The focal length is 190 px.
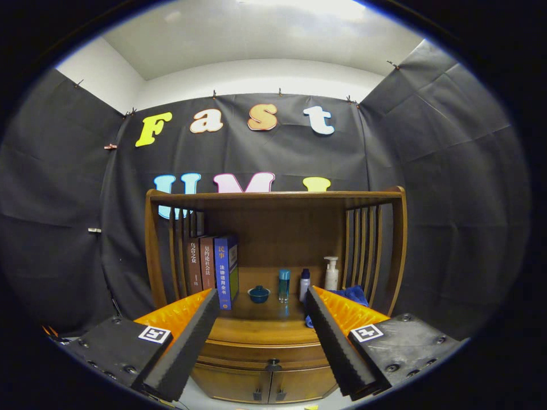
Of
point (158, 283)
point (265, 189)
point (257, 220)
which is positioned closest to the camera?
point (158, 283)

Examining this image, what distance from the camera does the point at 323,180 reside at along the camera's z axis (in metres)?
1.102

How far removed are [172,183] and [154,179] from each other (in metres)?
0.150

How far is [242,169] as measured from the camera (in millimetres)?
1093

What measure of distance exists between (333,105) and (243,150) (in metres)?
0.894

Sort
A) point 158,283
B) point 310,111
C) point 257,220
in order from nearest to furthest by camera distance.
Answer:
point 158,283, point 257,220, point 310,111

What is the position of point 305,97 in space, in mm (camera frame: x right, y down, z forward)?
(276, -1008, 1269)

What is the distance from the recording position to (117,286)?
2.737ft

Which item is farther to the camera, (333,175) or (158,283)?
(333,175)

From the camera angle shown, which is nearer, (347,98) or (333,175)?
(333,175)

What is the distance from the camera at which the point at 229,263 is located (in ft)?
1.688

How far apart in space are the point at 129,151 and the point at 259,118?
3.270ft

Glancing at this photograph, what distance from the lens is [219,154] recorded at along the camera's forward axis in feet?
3.621

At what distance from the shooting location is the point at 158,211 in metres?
0.357

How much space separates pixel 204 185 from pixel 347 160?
930 millimetres

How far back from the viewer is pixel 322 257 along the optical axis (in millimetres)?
660

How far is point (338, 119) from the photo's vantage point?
1.223 metres

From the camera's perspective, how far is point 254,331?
1.187ft

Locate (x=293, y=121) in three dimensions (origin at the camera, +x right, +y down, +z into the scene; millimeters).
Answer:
(149, -675, 1188)

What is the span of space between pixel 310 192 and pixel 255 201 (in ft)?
0.384

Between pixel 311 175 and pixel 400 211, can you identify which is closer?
pixel 400 211

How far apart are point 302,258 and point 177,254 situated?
434 mm

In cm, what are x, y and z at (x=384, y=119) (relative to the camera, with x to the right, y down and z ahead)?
(81.8, -71.7, 103.9)
